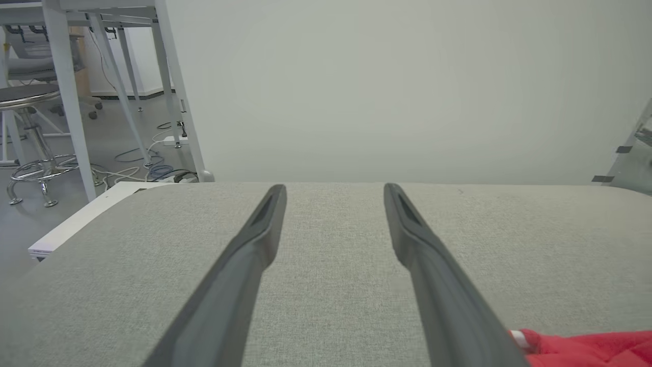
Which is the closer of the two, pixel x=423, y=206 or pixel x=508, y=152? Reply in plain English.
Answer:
Should be pixel x=423, y=206.
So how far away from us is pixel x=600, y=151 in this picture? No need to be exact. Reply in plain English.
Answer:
That's 0.63 m.
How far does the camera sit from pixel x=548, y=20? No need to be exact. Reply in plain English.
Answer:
Depth: 0.50 m.
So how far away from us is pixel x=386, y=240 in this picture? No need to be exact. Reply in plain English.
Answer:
Close to 0.32 m.
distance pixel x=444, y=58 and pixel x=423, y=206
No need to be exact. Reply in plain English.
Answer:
Somewhere around 0.37 m.
